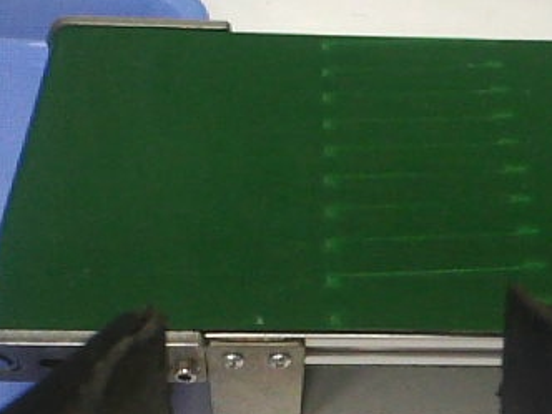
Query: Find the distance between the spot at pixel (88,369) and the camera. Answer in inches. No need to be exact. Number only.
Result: 4
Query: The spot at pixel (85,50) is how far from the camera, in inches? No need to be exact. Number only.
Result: 14
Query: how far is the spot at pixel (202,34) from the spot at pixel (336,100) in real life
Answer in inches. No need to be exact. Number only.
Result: 3
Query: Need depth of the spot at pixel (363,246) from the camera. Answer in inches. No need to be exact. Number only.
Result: 12
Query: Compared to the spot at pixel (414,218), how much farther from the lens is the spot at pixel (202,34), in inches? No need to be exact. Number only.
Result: 2
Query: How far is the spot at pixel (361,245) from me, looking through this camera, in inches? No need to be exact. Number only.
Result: 12
